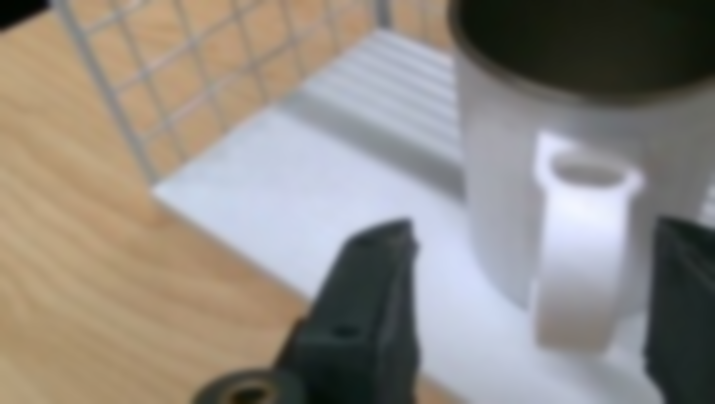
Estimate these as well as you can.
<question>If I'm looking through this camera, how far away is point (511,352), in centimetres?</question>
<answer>23.0 centimetres</answer>
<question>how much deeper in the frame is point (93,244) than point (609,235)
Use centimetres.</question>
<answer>17.1 centimetres</answer>
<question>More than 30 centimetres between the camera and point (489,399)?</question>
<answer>No</answer>
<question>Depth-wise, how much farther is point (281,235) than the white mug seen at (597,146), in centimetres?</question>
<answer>11.9 centimetres</answer>
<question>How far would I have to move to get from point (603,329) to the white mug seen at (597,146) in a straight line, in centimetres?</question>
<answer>4.6 centimetres</answer>
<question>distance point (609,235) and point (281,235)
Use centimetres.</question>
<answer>16.0 centimetres</answer>
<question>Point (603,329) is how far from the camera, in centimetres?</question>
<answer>16.2 centimetres</answer>
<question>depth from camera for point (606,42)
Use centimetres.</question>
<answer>23.5 centimetres</answer>
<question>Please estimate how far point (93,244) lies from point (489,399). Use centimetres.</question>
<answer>19.3 centimetres</answer>
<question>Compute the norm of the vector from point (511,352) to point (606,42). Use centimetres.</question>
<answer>11.5 centimetres</answer>
